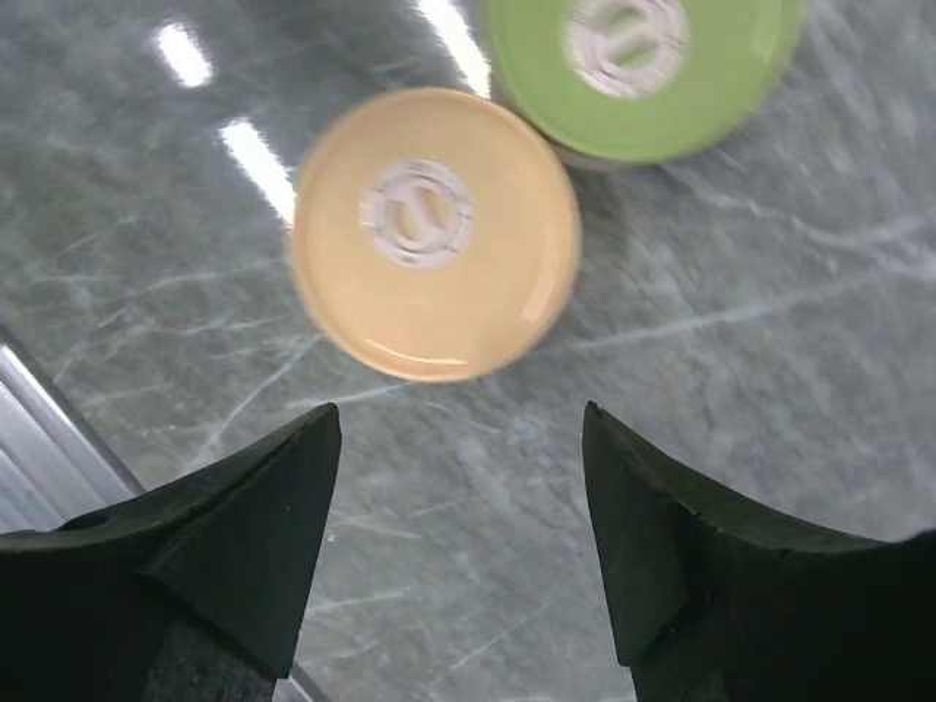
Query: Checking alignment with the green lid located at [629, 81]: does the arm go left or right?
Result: right
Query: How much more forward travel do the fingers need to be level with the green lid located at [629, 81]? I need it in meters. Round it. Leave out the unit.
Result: 0.13
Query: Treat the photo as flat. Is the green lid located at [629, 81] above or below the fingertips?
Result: above
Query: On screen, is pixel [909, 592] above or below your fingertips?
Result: below
